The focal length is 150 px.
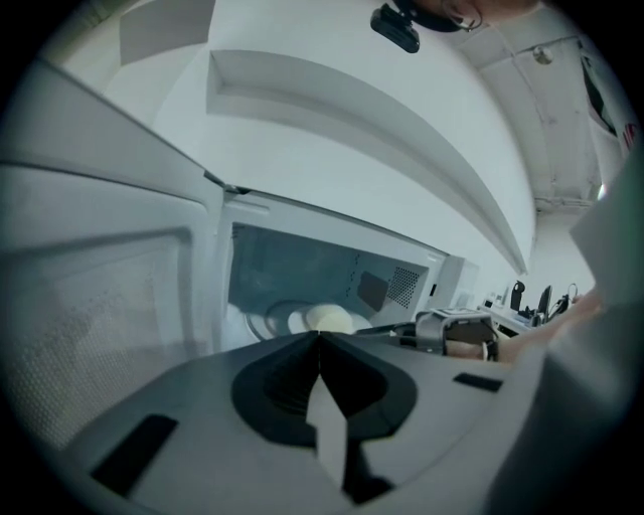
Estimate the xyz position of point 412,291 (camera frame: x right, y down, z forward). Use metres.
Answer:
(0.159, 0.060, 0.243)

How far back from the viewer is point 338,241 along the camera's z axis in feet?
0.535

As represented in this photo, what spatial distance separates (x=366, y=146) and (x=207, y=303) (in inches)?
25.48

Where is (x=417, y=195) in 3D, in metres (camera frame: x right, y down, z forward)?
(0.418, -0.274, 0.580)

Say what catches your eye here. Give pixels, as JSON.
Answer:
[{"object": "pale round food", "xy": [329, 320]}, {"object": "plate", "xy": [295, 323]}]

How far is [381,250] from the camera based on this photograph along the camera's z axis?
7.16 inches

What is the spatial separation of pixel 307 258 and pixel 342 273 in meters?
0.117

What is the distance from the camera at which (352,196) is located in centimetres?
50.6

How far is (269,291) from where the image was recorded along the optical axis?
38.0cm

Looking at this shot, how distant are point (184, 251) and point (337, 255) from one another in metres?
0.389

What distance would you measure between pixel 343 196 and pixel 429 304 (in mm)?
412

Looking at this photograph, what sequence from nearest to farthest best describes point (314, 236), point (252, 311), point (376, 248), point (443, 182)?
point (314, 236)
point (376, 248)
point (252, 311)
point (443, 182)

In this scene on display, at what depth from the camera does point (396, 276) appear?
0.284m

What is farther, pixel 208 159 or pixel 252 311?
pixel 208 159

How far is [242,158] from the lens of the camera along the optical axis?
1.270 ft

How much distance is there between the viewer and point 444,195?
24.77 inches

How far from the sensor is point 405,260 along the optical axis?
0.646 feet

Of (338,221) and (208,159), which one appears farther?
(208,159)
